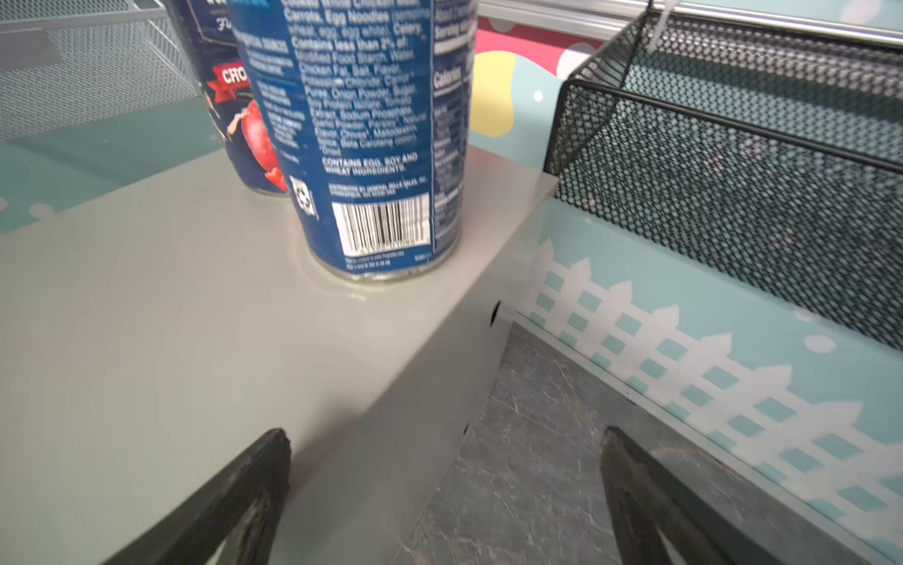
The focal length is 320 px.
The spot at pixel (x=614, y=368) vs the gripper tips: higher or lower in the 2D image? In the 2D image, the spot at pixel (x=614, y=368) appears higher than the gripper tips.
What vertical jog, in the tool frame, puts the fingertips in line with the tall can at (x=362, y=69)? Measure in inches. Around 3.7 inches up, I think.
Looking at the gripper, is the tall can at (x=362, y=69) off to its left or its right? Going by the photo, left.
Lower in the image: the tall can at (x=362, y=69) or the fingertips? The fingertips are lower in the image.
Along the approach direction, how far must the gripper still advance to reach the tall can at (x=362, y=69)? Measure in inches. 1.6 inches ahead.
